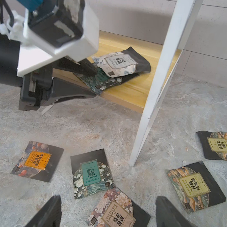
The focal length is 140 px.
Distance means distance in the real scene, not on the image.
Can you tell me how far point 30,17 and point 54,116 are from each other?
33.0 cm

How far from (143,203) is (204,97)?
14.82 inches

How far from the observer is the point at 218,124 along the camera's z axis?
1.315 feet

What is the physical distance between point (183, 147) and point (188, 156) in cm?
2.4

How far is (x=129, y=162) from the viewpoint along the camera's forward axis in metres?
0.30

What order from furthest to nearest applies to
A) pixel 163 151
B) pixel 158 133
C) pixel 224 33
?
pixel 224 33 → pixel 158 133 → pixel 163 151

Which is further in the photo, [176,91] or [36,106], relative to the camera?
[176,91]

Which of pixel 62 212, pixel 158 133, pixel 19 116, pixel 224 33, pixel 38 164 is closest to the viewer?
pixel 62 212

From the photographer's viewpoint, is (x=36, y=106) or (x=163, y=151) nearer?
(x=36, y=106)

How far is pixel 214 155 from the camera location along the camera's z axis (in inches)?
13.14

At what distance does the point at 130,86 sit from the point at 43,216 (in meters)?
0.19

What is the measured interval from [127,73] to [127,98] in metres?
0.05

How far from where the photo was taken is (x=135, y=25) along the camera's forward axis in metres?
0.56

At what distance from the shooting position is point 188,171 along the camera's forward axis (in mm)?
307

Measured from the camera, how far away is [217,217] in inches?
10.04

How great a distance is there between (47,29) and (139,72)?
6.90 inches

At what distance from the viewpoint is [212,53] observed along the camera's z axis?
49.5 centimetres

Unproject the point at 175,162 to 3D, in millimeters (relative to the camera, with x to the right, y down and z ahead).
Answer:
(139, 104, 323)

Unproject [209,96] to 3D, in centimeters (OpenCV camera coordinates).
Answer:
(31.0, -5.1, 48.0)

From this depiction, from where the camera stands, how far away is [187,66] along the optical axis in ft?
1.80

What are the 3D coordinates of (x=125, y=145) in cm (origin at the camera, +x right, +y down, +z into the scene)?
(2.8, 7.4, 35.0)

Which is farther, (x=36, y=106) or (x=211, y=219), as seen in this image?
(x=211, y=219)

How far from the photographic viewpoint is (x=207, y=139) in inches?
14.19
